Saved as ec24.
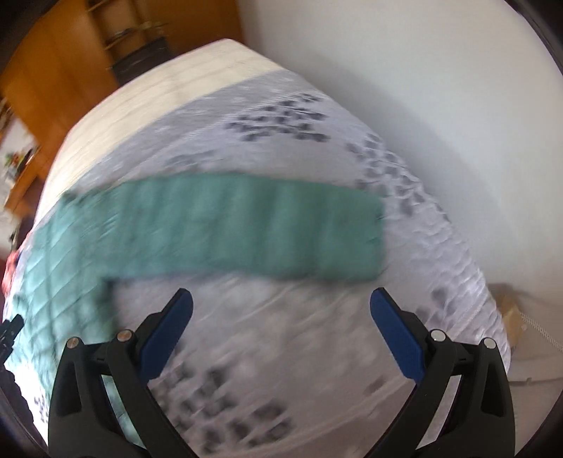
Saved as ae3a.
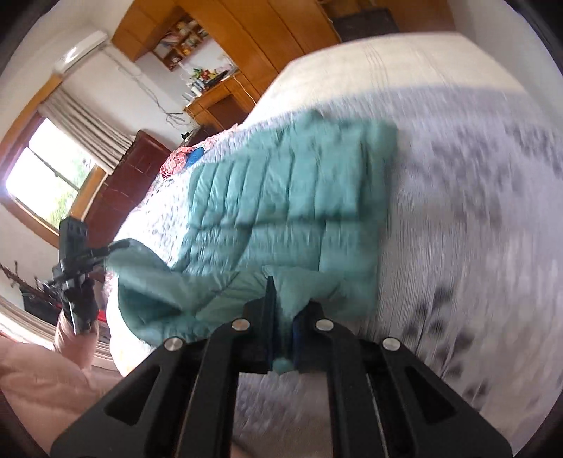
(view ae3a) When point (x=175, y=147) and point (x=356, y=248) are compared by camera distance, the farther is point (x=175, y=147).
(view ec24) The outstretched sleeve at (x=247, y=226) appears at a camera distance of 246 mm.
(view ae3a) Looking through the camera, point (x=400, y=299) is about 216 mm away.
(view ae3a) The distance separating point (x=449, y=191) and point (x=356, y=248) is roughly 168 mm.
